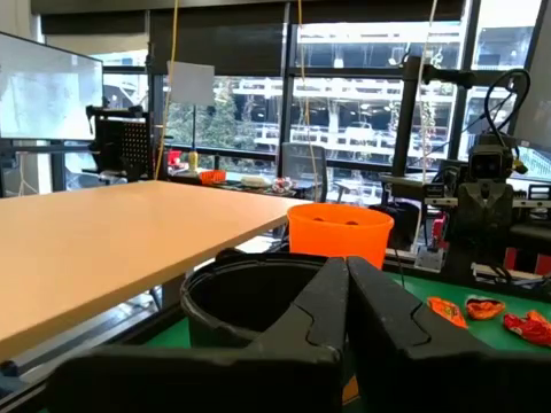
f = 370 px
I want the one farther from the camera, the spot at (297, 363) or the spot at (140, 301).
the spot at (140, 301)
Estimate the camera's range to the spot at (245, 157).
11.5 feet
Estimate the real-world distance between the spot at (31, 125) and the spot at (297, 363).
13.2 feet
Give me the depth of the spot at (290, 53).
10.6 feet
Report the depth value at the spot at (357, 137).
10.2 feet
If you stretched a string from the spot at (357, 137) straight to the spot at (290, 53), how long would it be?
3.1 feet
How far is the spot at (31, 125) from me, looking through this camera?
11.0 feet
